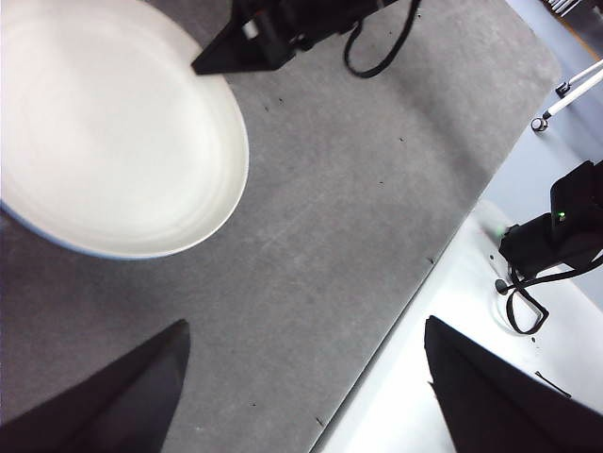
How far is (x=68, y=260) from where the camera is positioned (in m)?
0.320

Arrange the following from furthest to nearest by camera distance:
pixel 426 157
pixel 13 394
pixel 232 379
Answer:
pixel 426 157 > pixel 232 379 > pixel 13 394

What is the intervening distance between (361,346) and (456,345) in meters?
0.316

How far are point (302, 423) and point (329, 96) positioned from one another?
360 mm

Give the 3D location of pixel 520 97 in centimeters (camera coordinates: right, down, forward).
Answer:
(35.6, -21.7, 72.3)

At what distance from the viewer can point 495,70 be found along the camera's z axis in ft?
2.366

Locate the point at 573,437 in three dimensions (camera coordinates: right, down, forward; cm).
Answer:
(4.1, 3.3, 6.7)

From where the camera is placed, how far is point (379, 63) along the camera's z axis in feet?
1.934

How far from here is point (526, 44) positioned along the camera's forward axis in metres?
0.810

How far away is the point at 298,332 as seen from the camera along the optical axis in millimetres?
382

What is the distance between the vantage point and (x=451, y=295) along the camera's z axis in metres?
0.479

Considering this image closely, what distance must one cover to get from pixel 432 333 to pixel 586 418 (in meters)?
0.043

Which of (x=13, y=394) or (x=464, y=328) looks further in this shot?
(x=464, y=328)

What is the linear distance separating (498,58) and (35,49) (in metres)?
0.708

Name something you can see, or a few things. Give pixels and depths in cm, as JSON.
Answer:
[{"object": "white plate", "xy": [104, 132], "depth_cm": 30.6}]

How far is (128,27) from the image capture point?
0.318 metres

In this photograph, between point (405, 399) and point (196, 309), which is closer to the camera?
point (196, 309)

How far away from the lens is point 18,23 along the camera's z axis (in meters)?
0.269
